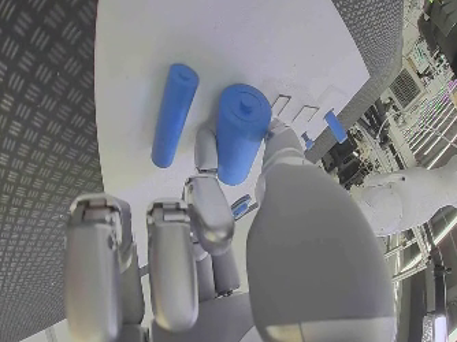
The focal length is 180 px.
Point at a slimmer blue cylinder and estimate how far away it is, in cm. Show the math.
Pixel: (175, 115)
Opposite edges: (157, 166), (186, 66)
Size in pixels = sqrt((186 - 157)^2 + (166 - 66)^2) = 104 px
Actual size: about 5.3 cm
Distance from the camera = focal length * actual size / size in pixels = 180 * 5.3 / 104 = 9.2 cm
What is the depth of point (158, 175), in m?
0.139
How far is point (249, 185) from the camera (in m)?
0.328
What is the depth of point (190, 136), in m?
0.128
